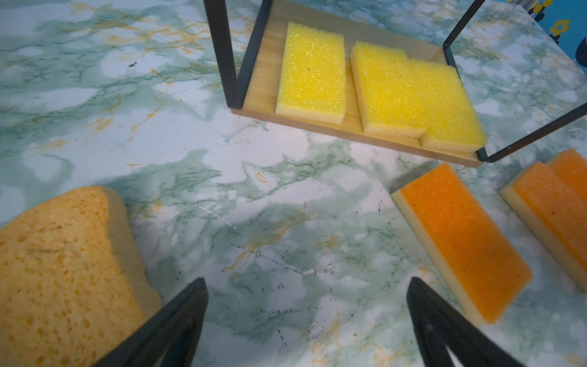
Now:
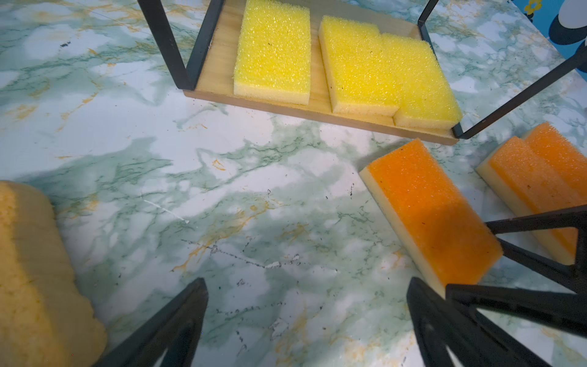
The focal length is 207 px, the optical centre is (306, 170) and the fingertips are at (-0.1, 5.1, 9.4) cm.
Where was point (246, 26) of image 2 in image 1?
[288, 52]
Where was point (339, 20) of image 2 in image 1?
[370, 45]
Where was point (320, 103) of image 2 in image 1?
[352, 123]
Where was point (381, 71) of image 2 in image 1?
[409, 95]
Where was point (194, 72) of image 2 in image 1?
[242, 92]
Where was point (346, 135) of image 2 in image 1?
[374, 154]
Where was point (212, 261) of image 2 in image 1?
[256, 264]
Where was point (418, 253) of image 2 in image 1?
[450, 274]
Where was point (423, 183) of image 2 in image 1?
[453, 206]
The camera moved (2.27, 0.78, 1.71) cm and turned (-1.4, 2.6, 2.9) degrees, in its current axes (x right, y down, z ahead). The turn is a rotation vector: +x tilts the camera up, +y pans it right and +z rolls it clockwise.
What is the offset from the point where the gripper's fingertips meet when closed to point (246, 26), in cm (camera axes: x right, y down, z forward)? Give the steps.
Match in image 1: (288, 52)
Lens distortion: small
Without the rotation = (288, 52) rotated by (1.4, -2.6, -2.9) degrees = (272, 46)
Parallax in x = 272 - 246 = 26 px
Pixels from centre = 272 - 306 = -34 px
Depth = (focal length × move right - pixels from centre × move ahead) / parallax = (207 × 2.27 - (-34) × 1.71) / 26 = (469.89 - (-58.14)) / 26 = 528.03 / 26 = 20.3 cm
Right of the camera ≈ -6.0 cm
Down from the camera ≈ -13.2 cm
From the fingertips = (right, down, depth) - fingertips = (-6.0, -13.2, 20.3) - (-0.1, 5.1, 9.4) = (-5.9, -18.3, 10.9) cm
Between the fingers? no
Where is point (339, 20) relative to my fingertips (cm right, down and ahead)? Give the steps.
Match in image 1: (370, 45)
Lens distortion: small
Without the rotation = (370, 45) rotated by (1.4, -2.6, -2.9) degrees = (354, 37)
Parallax in y = 37 - 20 = 17 px
Pixels from centre = 37 - 170 = -133 px
Depth = (focal length × move down - pixels from centre × move ahead) / parallax = (207 × 0.78 - (-133) × 1.71) / 17 = (161.46 - (-227.43)) / 17 = 388.89 / 17 = 22.9 cm
Right of the camera ≈ 3.5 cm
Down from the camera ≈ -15.6 cm
From the fingertips = (right, down, depth) - fingertips = (3.5, -15.6, 22.9) - (-0.1, 5.1, 9.4) = (3.6, -20.7, 13.5) cm
Between the fingers? no
